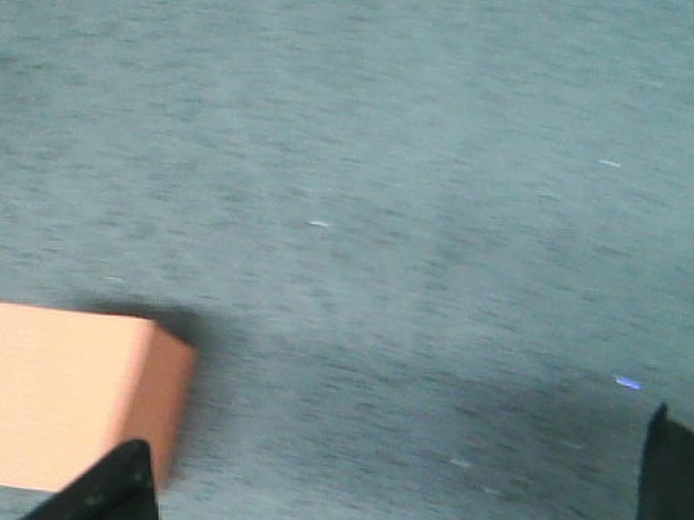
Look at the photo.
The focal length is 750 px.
fingertip approach offset of the orange cube (m): 0.12
L/R of the orange cube w.r.t. gripper: left
